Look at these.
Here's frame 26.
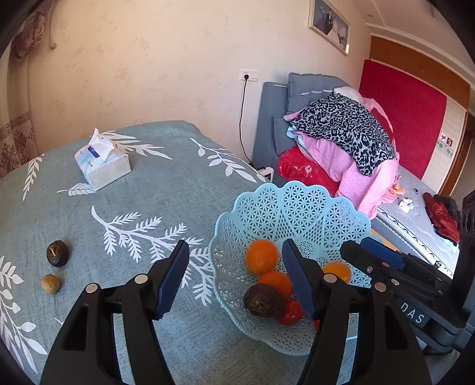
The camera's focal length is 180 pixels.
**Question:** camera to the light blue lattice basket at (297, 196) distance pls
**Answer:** That's 9.8 in.

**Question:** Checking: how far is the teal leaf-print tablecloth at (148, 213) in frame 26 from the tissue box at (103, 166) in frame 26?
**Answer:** 5.2 in or so.

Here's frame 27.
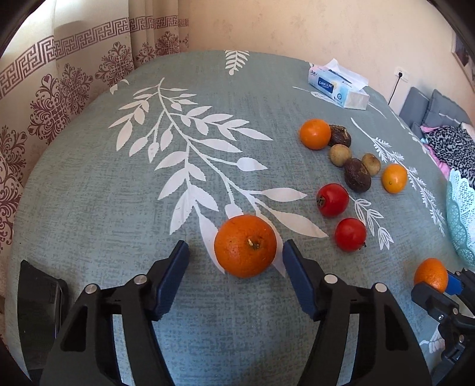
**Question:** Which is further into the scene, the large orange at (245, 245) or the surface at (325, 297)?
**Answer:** The large orange at (245, 245) is more distant.

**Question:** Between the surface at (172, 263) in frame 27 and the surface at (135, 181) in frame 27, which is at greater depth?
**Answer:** I think the surface at (135, 181) in frame 27.

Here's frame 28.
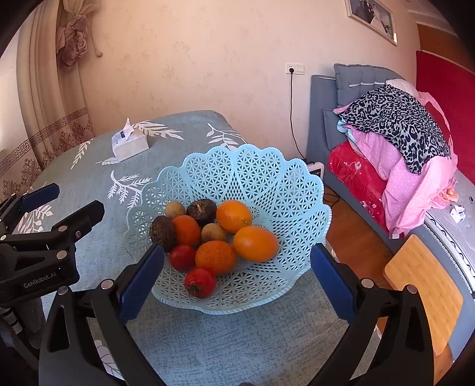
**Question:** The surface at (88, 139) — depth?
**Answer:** The camera is 35.4 in from the surface at (88, 139).

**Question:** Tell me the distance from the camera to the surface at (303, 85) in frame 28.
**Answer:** Depth: 47.5 in.

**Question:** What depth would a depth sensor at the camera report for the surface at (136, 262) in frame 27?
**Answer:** I'd say 4.3 in.

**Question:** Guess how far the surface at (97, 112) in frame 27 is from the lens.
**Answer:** Depth: 8.2 in.

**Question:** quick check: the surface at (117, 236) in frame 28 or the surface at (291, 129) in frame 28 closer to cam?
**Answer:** The surface at (117, 236) in frame 28, I think.

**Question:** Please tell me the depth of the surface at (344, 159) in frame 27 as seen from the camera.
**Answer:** Close to 6.7 in.

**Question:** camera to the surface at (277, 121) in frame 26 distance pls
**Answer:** Looks like 53.4 in.

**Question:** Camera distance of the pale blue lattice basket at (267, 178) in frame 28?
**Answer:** It's about 9.4 in away.

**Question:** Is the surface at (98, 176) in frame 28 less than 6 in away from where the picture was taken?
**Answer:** No.

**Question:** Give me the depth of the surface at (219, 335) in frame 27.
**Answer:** About 3.4 in.

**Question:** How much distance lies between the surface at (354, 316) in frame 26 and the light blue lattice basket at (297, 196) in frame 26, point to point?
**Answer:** Somewhere around 7.1 in.

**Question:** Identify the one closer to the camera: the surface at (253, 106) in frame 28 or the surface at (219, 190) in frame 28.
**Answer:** The surface at (219, 190) in frame 28 is nearer the lens.

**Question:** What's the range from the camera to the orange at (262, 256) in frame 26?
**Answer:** I'd estimate 7.1 in.

